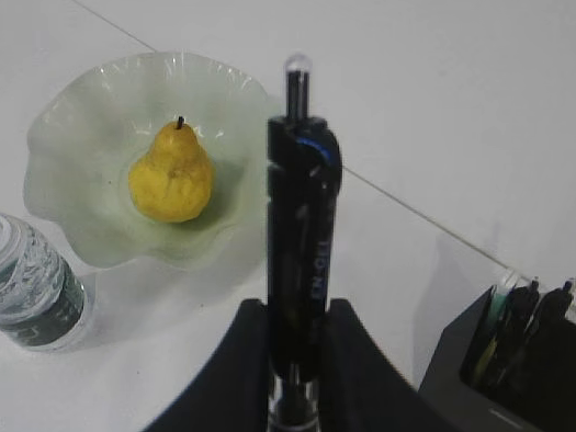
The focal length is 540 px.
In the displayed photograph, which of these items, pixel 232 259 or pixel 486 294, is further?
pixel 232 259

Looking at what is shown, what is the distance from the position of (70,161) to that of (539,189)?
43.3 centimetres

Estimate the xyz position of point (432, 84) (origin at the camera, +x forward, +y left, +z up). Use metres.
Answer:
(0.571, -0.155, 0.140)

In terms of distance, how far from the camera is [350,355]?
91mm

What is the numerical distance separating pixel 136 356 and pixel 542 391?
0.291 metres

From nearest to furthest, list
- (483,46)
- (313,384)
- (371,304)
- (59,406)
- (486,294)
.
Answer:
(313,384) → (486,294) → (59,406) → (371,304) → (483,46)

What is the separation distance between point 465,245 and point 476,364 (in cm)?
16.3

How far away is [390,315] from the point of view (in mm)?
452

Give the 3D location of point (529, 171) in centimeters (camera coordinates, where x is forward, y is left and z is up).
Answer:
(52.5, -23.6, 4.4)

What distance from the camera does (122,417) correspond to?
40.6cm

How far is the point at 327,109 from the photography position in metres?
0.550

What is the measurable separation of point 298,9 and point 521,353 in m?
0.439

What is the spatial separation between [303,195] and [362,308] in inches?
14.70

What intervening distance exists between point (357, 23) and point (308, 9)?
0.190 feet

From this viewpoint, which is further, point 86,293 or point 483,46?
point 483,46

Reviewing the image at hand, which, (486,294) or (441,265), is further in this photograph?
(441,265)

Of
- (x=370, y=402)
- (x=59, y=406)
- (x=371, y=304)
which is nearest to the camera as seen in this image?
(x=370, y=402)

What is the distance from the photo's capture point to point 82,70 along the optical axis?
0.559m

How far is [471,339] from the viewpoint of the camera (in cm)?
34.6

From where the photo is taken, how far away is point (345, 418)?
7.8 centimetres

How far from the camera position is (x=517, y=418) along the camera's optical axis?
325mm

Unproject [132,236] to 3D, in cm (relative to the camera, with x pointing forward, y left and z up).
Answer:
(46.8, 13.4, -1.7)

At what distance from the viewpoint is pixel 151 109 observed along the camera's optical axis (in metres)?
0.512
